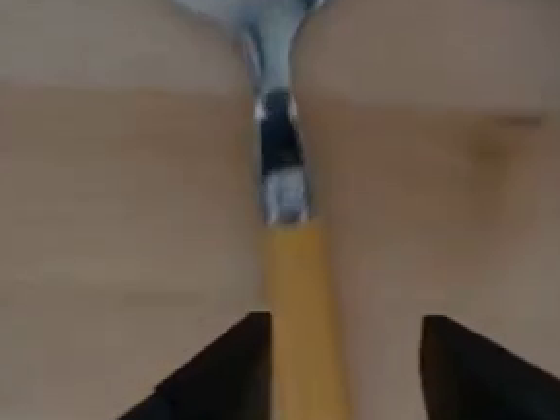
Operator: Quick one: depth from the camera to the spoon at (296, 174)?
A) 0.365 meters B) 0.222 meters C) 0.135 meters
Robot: C
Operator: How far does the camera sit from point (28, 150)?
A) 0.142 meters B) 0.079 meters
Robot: A
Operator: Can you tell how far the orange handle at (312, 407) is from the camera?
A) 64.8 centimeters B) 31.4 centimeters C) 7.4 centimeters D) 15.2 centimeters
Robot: D
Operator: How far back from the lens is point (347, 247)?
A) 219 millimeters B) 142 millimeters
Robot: B
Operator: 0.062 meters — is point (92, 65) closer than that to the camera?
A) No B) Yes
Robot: A
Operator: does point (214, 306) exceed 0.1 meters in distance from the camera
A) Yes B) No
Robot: A
